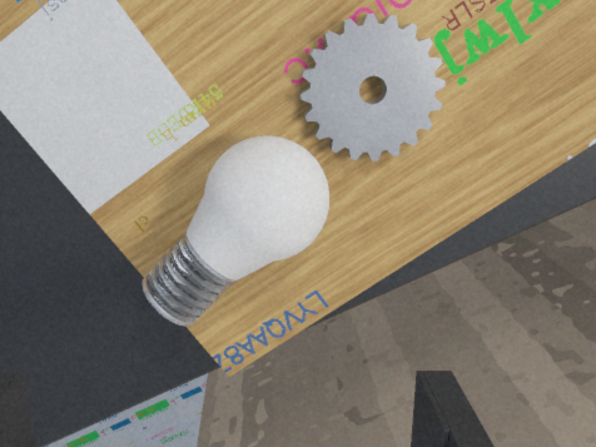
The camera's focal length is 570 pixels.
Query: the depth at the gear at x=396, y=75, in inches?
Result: 8.1
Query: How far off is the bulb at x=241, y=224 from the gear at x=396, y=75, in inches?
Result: 3.1
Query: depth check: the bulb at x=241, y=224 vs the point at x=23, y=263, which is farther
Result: point at x=23, y=263
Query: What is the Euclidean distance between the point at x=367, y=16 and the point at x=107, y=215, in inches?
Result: 4.8
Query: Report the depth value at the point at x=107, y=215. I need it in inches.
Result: 8.7
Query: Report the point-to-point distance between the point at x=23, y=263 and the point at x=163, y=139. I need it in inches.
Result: 3.1
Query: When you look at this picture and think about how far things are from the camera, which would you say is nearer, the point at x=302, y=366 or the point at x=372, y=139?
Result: point at x=372, y=139
